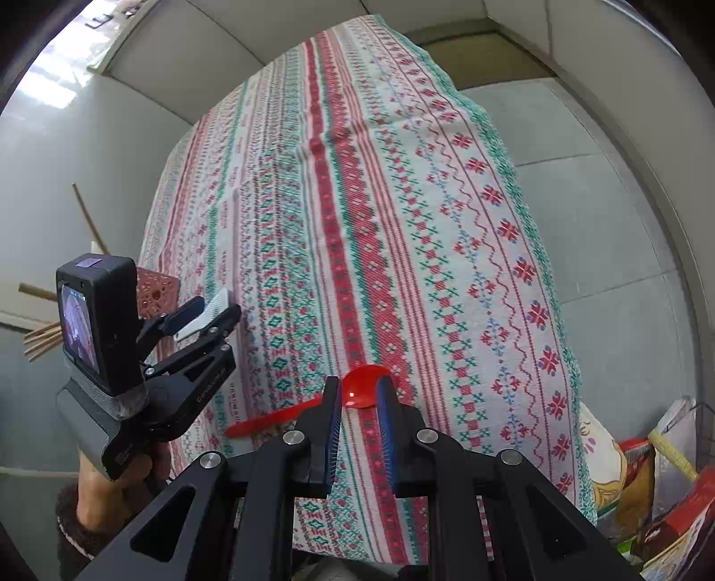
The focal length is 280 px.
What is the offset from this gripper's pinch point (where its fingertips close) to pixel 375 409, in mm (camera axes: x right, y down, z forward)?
(10, 28, 51)

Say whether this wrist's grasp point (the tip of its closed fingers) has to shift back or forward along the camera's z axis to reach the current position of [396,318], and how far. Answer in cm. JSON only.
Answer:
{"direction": "forward", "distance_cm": 5.4}

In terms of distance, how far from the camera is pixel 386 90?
222 millimetres

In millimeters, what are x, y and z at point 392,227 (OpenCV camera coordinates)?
(24, -63, 194)

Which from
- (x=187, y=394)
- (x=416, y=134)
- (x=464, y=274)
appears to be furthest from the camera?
(x=416, y=134)

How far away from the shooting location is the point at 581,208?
1.258ft

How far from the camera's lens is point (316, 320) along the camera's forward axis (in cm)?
21.0

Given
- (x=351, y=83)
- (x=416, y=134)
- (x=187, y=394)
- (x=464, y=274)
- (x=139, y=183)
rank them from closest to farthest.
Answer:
(x=187, y=394)
(x=464, y=274)
(x=416, y=134)
(x=351, y=83)
(x=139, y=183)

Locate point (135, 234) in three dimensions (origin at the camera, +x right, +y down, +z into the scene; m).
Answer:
(-0.649, -0.230, 0.580)

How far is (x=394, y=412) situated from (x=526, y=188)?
0.556 metres

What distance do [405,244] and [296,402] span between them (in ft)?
0.479

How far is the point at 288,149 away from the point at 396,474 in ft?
1.006

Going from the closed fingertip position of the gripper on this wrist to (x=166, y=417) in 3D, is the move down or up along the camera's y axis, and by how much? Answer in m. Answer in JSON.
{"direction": "down", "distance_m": 0.023}

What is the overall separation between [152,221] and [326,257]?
49.7 cm

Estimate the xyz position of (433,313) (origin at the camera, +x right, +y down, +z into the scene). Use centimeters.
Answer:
(4.8, -0.1, 17.2)

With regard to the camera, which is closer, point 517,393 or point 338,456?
point 517,393

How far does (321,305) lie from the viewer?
210mm

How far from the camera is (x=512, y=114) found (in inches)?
18.31

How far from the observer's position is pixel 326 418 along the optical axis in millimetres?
91

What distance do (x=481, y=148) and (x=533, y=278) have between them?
111mm

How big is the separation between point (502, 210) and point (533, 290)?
0.191ft

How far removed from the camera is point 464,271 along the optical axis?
0.166 m

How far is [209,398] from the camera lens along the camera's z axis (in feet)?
0.509

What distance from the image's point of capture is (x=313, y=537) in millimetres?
181

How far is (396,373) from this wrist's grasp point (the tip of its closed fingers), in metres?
0.052

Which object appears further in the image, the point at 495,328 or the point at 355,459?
the point at 355,459

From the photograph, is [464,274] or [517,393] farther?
[464,274]
